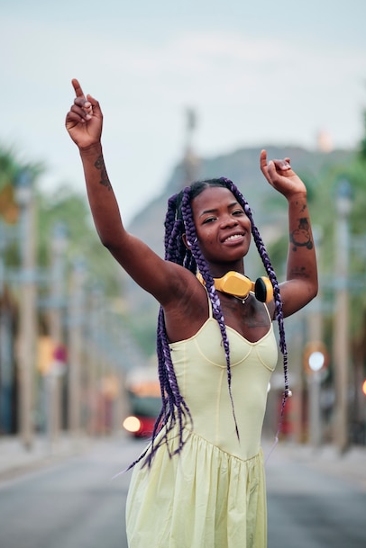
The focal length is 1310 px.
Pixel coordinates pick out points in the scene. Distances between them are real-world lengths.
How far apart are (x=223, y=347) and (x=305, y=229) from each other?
84 cm

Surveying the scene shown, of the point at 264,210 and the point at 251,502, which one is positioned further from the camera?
the point at 264,210

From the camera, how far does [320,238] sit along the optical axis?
1680 inches

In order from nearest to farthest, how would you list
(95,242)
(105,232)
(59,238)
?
(105,232), (59,238), (95,242)

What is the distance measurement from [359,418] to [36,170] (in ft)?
52.2

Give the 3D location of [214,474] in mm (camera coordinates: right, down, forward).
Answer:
(99, 641, 4192)

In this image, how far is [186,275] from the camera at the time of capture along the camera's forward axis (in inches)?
167

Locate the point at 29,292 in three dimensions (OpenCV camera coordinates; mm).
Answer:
(-4399, 542, 37630)

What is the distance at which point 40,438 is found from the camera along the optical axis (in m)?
59.9

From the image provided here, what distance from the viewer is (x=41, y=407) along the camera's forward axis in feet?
254

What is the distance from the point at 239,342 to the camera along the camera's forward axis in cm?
422

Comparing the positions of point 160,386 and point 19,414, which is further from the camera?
point 19,414

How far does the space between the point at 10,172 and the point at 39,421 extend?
30.6m

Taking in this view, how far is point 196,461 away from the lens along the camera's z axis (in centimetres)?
421

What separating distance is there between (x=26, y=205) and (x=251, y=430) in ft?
105

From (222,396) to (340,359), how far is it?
3248 cm

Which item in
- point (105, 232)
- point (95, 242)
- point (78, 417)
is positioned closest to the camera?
point (105, 232)

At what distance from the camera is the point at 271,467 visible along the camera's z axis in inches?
1163

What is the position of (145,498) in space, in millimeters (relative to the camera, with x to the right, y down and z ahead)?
(-121, 728, 4262)

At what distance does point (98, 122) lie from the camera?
4.06 m

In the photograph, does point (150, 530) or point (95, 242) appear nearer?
point (150, 530)

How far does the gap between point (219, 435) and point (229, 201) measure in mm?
776

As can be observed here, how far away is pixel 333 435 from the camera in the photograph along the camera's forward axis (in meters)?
57.0
